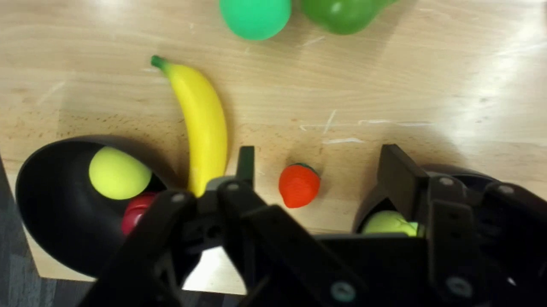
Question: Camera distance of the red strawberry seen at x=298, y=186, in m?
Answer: 0.322 m

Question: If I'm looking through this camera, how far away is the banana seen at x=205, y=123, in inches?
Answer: 12.1 in

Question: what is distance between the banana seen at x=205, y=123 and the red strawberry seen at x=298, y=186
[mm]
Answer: 113 mm

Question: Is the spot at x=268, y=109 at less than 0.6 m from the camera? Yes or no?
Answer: yes

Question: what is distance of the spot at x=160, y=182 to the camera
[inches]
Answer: 14.6 in

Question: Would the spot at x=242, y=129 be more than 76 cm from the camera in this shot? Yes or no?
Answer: no

